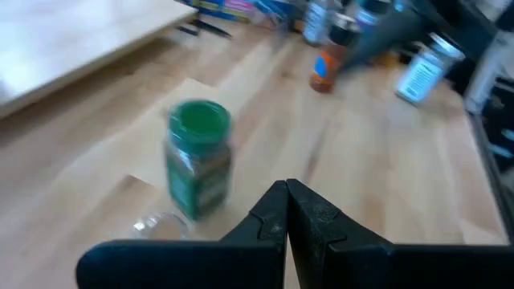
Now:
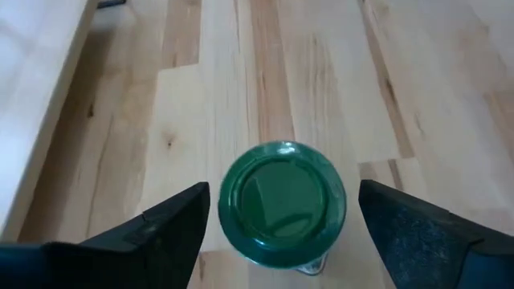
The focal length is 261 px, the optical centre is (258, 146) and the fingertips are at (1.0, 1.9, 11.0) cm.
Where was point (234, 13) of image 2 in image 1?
[254, 77]
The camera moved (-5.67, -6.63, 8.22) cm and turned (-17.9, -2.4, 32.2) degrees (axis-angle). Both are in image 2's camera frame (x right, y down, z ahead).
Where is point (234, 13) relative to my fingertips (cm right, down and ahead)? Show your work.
Same point in image 1: (254, 77)
Lens distortion: small
Corrected for the turn = (254, 77) rotated by (17.9, 2.4, -32.2) degrees = (199, -4)
Disparity in x = 199 - 234 = -35 px
Pixels from centre = 199 - 258 = -59 px
Depth = (focal length · move right - pixels from centre · move ahead) / disparity = (261 · (-5.67) - (-59) · 8.22) / (-35) = (-1479.87 - (-484.98)) / (-35) = -994.89 / (-35) = 28.4 cm
Right of the camera ≈ -2.7 cm
Down from the camera ≈ -14.7 cm
From the fingertips = (right, down, depth) - fingertips = (-2.7, -14.7, 28.4) - (1.0, 1.9, 11.0) = (-3.7, -16.6, 17.4) cm
Would closing now pinch that exact spot? no
